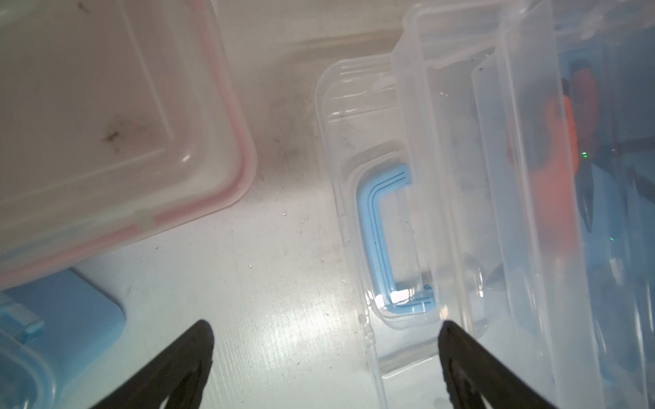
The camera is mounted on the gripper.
(1) How much should the end effector move right or left, up or down, and forward or back to get to the blue handle at (394, 179) (inches)?
Solution: Right by 2.6 inches, up by 0.3 inches and forward by 5.8 inches
